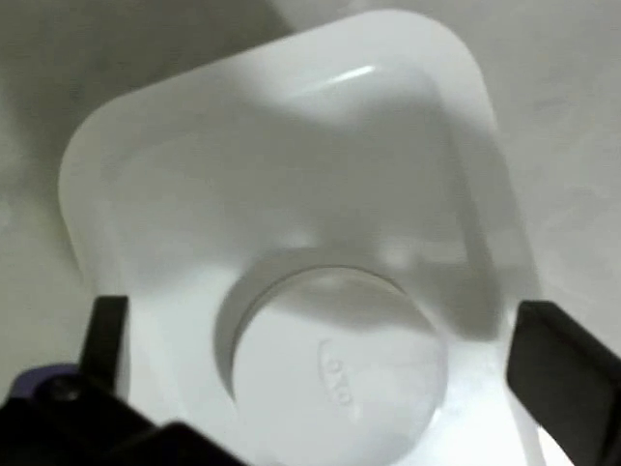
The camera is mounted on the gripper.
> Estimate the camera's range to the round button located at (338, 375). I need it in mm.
Somewhere near 178 millimeters.
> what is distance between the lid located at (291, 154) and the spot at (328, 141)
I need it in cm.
About 0.9 centimeters.
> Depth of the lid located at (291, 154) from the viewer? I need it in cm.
The lid located at (291, 154) sits about 17.4 centimeters away.
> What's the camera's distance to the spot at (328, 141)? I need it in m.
The camera is 0.174 meters from the spot at (328, 141).
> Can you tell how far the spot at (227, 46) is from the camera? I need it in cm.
About 32.3 centimeters.
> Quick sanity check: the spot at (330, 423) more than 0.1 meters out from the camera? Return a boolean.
true
